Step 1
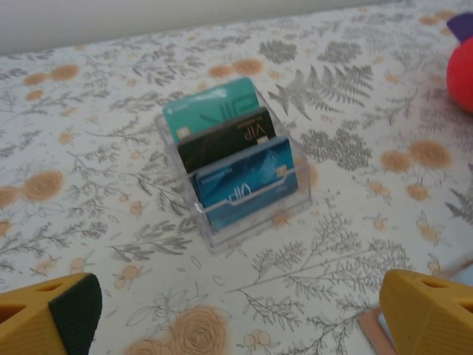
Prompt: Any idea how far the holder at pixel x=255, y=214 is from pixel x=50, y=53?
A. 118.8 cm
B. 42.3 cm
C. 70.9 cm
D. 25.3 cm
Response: B.

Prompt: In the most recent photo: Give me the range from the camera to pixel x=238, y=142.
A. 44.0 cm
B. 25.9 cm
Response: B.

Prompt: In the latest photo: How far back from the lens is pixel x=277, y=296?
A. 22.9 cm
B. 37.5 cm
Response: A.

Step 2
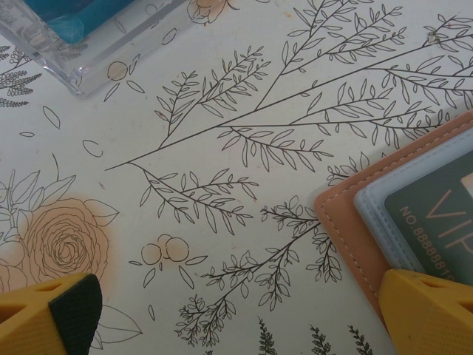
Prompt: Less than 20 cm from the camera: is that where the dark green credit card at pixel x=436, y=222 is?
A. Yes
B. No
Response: A.

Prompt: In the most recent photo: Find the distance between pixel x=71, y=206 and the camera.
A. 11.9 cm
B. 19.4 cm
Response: A.

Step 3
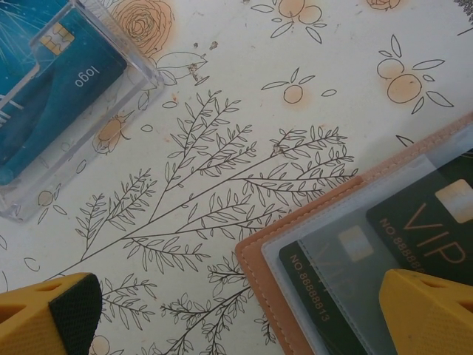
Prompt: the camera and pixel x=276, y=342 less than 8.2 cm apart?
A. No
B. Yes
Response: A.

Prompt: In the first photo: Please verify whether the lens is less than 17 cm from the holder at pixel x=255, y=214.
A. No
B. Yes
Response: A.

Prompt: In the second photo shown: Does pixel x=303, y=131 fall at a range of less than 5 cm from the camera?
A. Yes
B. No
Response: B.

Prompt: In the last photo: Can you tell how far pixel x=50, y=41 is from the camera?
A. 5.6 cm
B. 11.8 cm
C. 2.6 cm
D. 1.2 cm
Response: B.

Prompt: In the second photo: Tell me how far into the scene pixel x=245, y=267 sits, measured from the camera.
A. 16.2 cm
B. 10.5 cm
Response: B.

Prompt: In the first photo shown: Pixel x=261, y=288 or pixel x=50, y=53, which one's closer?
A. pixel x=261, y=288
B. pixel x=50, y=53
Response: A.

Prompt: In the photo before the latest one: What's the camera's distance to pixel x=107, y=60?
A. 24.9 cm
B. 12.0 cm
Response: B.

